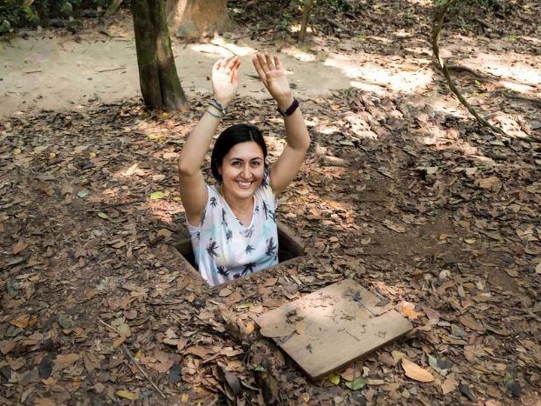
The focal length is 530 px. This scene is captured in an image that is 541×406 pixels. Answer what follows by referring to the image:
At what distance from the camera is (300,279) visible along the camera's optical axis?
347 cm

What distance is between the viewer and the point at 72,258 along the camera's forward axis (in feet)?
12.1

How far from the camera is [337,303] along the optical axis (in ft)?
10.4

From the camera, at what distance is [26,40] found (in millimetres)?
8287

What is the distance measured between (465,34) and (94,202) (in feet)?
25.2

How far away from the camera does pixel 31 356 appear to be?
2.92 m

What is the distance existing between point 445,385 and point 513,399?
13.3 inches

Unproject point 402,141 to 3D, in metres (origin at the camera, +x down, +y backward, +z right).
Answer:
(-0.65, -5.55, 1.39)

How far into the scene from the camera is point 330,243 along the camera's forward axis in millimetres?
3910

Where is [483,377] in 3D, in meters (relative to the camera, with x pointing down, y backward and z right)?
(0.92, -2.79, 1.13)

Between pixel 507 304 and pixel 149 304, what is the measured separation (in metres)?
2.23

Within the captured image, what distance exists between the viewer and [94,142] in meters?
5.47

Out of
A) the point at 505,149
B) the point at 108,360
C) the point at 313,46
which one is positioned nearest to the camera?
the point at 108,360

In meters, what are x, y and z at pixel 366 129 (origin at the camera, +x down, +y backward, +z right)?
(-0.79, -5.76, 1.05)

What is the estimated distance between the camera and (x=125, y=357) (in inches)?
114

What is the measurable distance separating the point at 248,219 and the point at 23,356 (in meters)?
1.54

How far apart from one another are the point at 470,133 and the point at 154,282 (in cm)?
388

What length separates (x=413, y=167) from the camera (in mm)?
5057

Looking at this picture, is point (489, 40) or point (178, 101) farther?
point (489, 40)

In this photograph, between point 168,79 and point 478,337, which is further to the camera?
point 168,79

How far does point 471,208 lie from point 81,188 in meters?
3.32

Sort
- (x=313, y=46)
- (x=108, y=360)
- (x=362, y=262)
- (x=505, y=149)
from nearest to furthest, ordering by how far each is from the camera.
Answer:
1. (x=108, y=360)
2. (x=362, y=262)
3. (x=505, y=149)
4. (x=313, y=46)

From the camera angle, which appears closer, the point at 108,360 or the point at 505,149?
the point at 108,360
